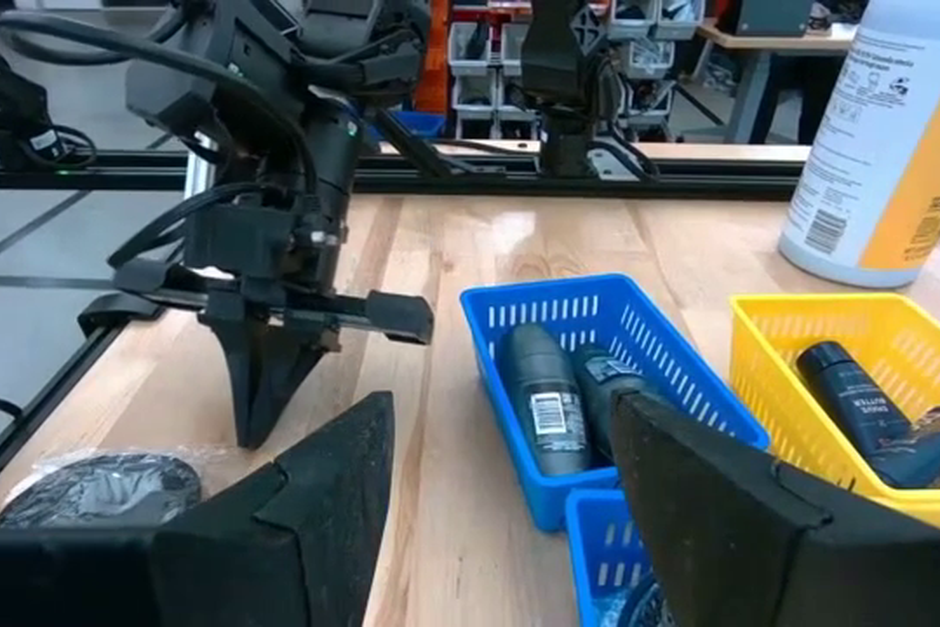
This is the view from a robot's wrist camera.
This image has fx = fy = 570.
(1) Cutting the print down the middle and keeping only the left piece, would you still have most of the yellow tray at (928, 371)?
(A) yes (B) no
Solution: B
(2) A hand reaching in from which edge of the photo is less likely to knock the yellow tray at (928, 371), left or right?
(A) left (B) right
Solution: A
